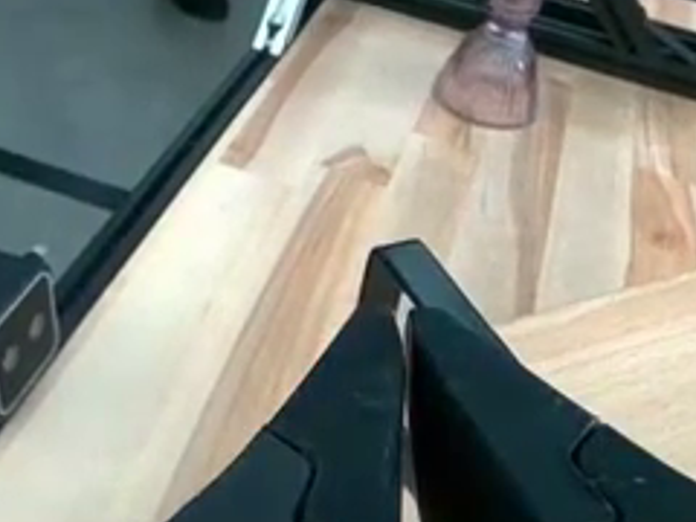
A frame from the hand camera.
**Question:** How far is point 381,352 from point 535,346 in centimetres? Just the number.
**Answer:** 15

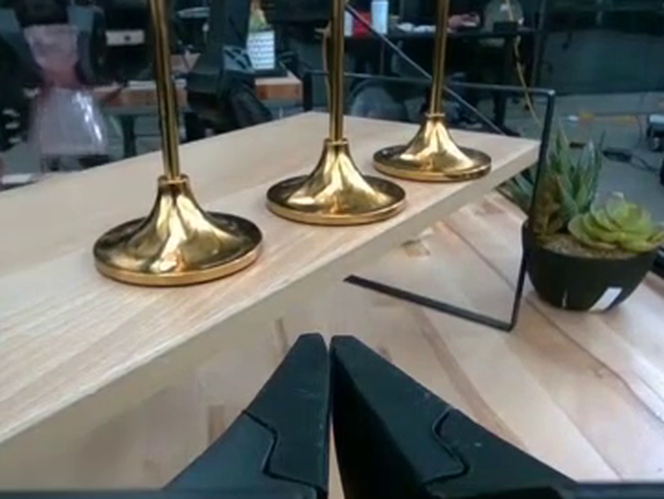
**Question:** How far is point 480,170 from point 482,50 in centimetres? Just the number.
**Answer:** 367

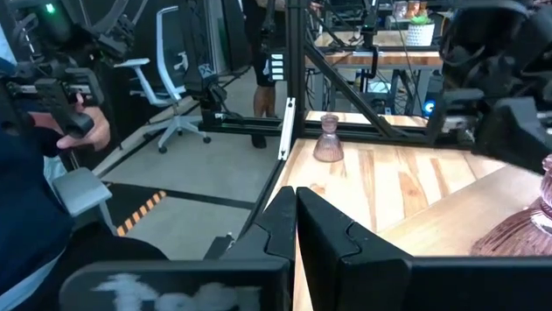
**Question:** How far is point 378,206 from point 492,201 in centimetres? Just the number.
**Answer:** 23

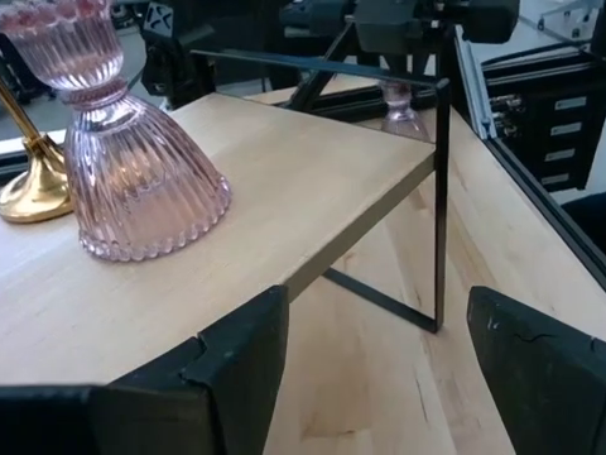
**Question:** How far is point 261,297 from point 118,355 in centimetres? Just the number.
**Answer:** 6

